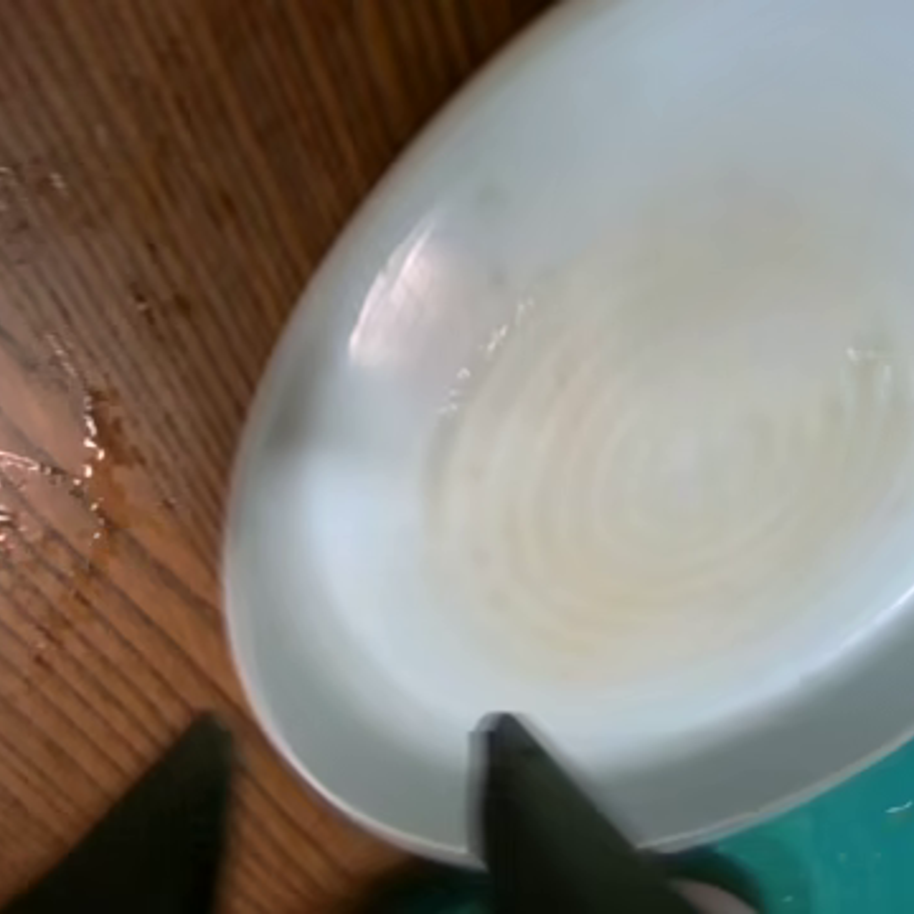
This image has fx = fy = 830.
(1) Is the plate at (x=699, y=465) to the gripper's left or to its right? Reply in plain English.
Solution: Looks like right.
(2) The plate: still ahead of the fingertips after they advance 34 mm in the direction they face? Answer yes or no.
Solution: yes
